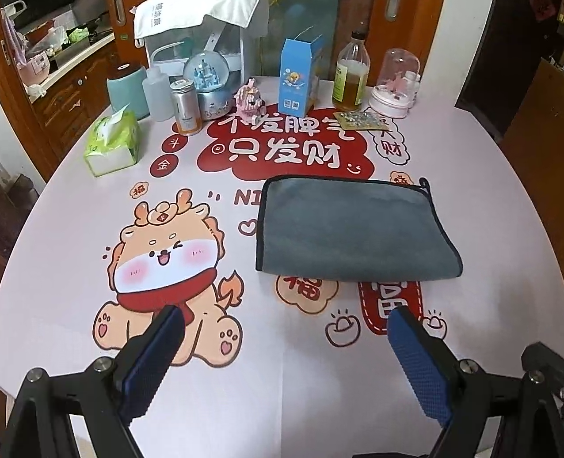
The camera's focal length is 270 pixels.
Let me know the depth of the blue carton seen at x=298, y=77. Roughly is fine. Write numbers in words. forty-nine centimetres
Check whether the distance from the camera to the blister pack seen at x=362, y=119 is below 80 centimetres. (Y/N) Y
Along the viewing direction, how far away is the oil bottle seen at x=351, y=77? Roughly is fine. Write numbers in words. fifty-two centimetres
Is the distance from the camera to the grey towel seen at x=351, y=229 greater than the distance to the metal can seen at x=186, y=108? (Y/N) N
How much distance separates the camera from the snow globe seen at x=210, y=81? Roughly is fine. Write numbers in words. fifty centimetres
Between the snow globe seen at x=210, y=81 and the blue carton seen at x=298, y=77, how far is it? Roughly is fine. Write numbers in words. eighteen centimetres
